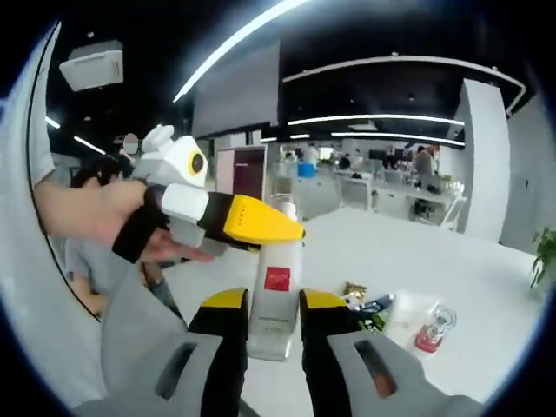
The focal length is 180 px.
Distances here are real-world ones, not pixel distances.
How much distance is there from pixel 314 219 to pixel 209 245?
906 mm

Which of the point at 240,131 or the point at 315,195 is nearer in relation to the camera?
the point at 240,131

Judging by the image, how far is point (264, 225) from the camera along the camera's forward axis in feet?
0.382

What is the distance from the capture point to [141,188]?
134mm

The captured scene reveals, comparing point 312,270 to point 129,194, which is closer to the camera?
point 129,194

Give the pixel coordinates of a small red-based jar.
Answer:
(434, 331)

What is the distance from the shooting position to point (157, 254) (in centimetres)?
16.1

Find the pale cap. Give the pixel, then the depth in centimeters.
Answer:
(285, 207), 14.1 centimeters

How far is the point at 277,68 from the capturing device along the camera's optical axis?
18.83 inches

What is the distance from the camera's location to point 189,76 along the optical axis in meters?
2.330

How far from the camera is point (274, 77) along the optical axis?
495 millimetres

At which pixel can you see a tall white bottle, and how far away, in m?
(276,299), 0.104 m

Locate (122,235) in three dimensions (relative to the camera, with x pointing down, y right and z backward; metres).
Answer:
(0.026, -0.149, -0.134)

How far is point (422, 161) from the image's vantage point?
9.460 feet

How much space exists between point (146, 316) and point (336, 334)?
311mm

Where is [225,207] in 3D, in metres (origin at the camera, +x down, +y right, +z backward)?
(-0.001, -0.033, -0.118)

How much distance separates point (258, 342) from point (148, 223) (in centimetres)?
13.5

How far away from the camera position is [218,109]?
704 mm

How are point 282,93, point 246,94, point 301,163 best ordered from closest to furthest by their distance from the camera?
point 282,93 → point 246,94 → point 301,163

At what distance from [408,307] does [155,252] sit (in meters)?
0.286
